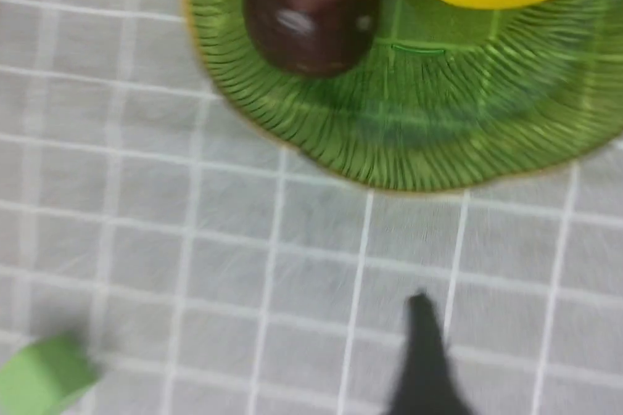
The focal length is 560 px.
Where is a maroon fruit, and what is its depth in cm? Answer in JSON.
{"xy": [312, 8], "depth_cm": 24.3}
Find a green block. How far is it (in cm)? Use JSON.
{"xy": [46, 375], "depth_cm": 29.2}
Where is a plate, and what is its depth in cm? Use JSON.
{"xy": [485, 95], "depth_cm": 27.6}
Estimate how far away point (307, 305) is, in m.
0.299
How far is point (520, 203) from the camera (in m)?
0.277
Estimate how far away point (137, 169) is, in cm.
31.2
